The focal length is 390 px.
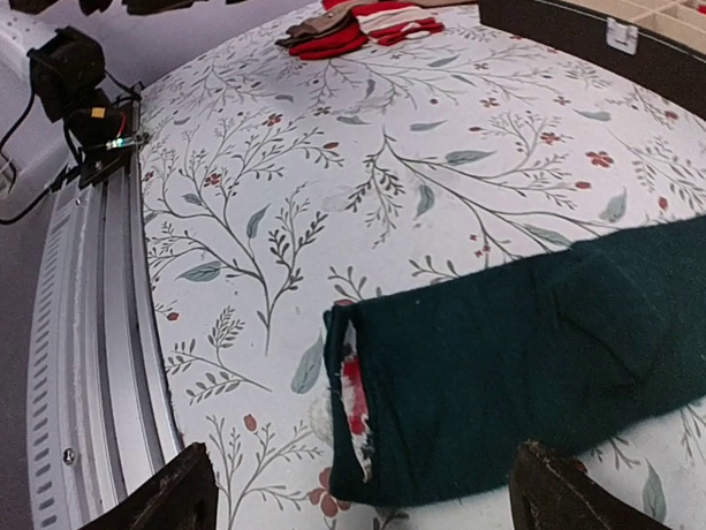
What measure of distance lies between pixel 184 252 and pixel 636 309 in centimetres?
25.1

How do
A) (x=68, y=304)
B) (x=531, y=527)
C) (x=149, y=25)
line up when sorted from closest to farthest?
1. (x=531, y=527)
2. (x=68, y=304)
3. (x=149, y=25)

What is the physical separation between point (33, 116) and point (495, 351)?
2.537 feet

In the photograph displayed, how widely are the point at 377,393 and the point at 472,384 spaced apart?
3.5 centimetres

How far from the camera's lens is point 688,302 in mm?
124

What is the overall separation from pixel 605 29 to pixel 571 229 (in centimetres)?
19.8

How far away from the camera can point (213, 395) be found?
0.174 metres

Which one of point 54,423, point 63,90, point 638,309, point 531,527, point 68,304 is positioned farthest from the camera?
point 63,90

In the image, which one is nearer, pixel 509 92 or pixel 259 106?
pixel 509 92

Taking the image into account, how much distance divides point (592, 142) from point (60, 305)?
400 millimetres

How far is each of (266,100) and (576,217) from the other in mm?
290

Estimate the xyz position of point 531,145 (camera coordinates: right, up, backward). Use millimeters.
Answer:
(110, 74, -218)

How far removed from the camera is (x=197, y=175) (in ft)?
0.975

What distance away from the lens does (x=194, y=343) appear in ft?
0.644

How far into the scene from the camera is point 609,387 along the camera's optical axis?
11.6 cm

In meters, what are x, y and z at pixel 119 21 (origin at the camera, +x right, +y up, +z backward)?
(-0.388, 0.401, -0.483)

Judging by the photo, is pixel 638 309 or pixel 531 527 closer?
pixel 531 527

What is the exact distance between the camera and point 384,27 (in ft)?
1.206

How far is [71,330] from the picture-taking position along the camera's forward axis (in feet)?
0.750

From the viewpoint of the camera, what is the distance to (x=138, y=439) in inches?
6.61

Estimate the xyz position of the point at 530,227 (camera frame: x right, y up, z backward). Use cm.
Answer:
(8.9, 1.9, -18.4)

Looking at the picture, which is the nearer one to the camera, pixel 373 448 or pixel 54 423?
pixel 373 448

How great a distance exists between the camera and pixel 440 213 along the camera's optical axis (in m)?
0.205
